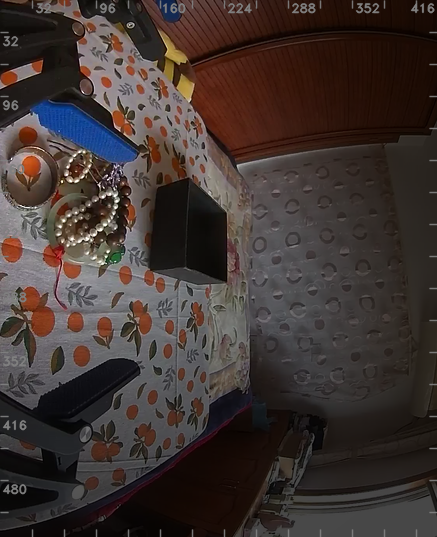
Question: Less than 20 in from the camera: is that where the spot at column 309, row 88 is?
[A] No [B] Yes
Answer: [A] No

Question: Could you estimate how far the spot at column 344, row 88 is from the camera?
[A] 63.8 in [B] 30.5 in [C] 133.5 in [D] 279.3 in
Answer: [B] 30.5 in

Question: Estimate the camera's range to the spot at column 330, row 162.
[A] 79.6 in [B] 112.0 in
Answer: [A] 79.6 in

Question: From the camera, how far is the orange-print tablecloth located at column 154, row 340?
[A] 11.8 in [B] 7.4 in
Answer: [A] 11.8 in

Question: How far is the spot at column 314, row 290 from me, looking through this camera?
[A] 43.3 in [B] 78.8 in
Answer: [B] 78.8 in

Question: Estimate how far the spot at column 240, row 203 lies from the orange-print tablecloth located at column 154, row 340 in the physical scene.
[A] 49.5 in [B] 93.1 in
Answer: [A] 49.5 in

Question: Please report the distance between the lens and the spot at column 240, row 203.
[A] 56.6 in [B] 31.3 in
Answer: [A] 56.6 in

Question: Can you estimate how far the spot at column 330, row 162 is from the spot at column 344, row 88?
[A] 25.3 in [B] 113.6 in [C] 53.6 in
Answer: [C] 53.6 in

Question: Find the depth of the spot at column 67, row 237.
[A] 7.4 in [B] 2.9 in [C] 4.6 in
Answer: [A] 7.4 in

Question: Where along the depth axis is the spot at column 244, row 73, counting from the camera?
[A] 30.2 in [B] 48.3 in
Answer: [A] 30.2 in

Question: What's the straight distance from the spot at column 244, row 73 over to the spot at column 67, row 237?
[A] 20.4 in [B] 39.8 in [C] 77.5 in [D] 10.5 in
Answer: [B] 39.8 in

